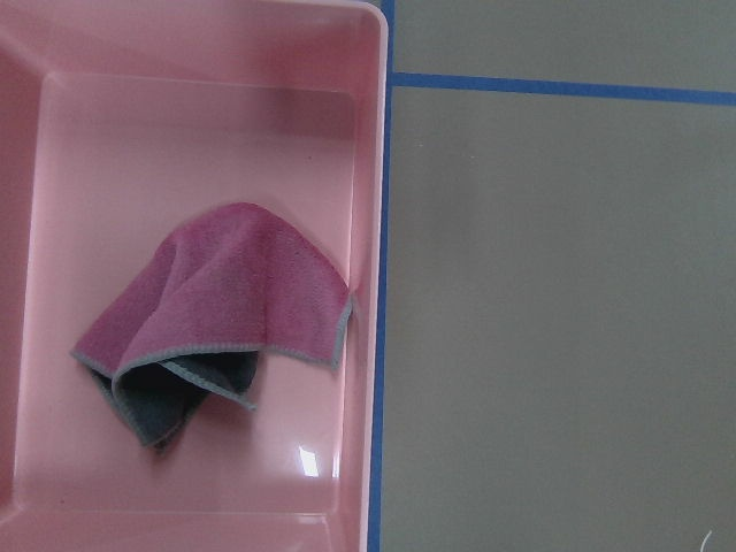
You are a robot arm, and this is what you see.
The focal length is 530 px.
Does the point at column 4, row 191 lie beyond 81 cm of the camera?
no
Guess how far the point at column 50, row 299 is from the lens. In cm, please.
roughly 36.6 cm
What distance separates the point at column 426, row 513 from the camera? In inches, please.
roughly 14.8 in
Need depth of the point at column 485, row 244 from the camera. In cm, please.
roughly 39.1 cm
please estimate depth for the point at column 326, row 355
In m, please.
roughly 0.370 m
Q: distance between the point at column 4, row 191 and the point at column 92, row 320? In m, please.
roughly 0.099 m
